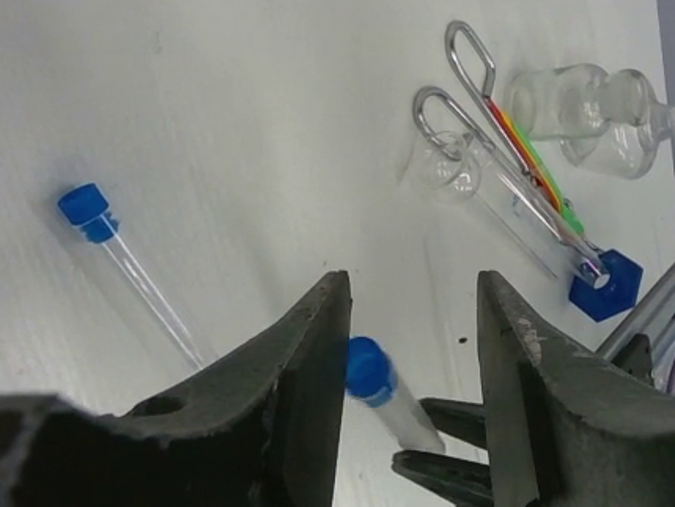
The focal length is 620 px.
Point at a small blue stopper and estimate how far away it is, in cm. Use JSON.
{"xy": [84, 205], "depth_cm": 19.2}
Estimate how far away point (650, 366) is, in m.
0.57
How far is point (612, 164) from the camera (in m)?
0.45
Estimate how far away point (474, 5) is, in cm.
36.8
